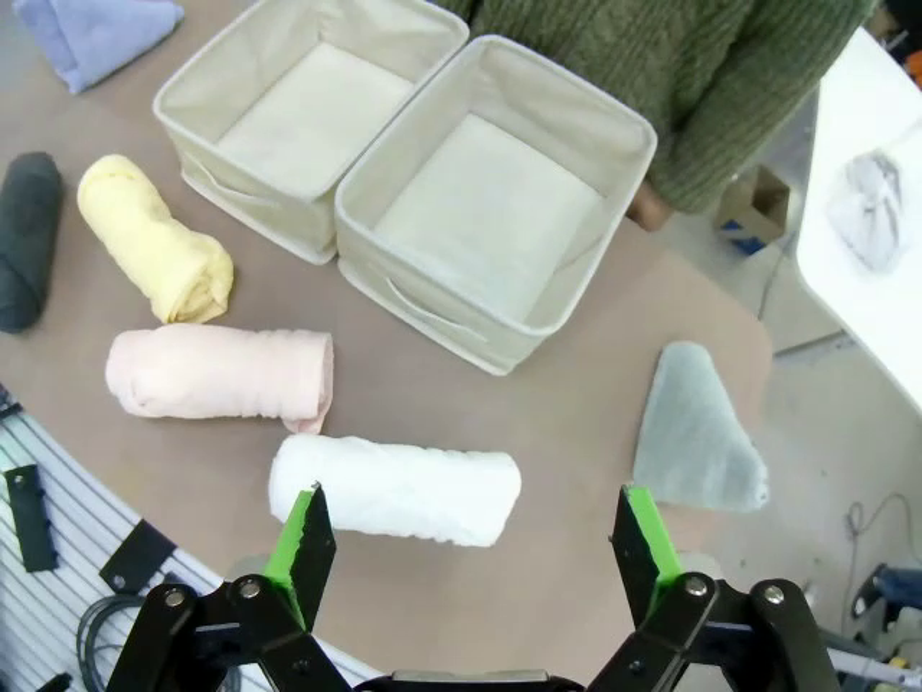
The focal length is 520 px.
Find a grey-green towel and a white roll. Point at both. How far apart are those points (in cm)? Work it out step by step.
Grey-green towel: pixel (33, 188), depth ≈ 42.5 cm
White roll: pixel (385, 489), depth ≈ 43.4 cm
Offset across the image ≈ 51.8 cm
Depth offset = 43.4 − 42.5 = 0.9 cm
Straight-line distance = √(offset across the image² + depth offset²) = √(51.8² + 0.9²) = 51.8 cm
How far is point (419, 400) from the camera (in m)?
0.528
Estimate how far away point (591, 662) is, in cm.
50.5
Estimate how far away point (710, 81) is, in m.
0.474
